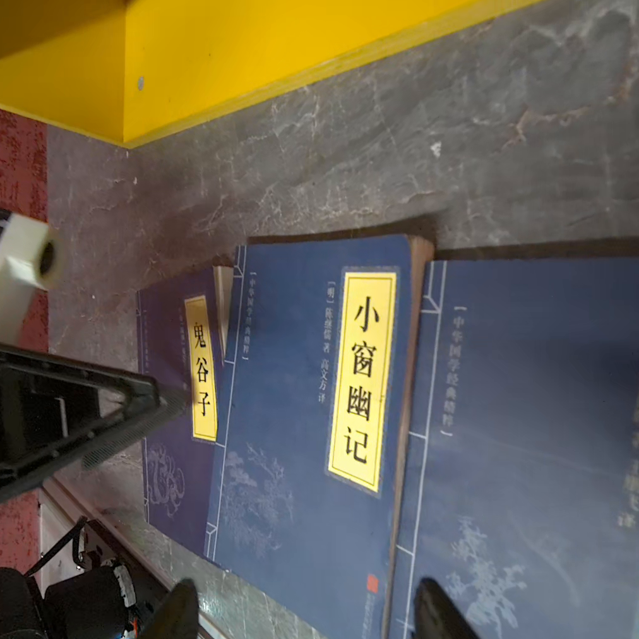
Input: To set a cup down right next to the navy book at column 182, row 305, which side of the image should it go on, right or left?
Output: Left.
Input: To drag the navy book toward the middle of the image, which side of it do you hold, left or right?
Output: Right.
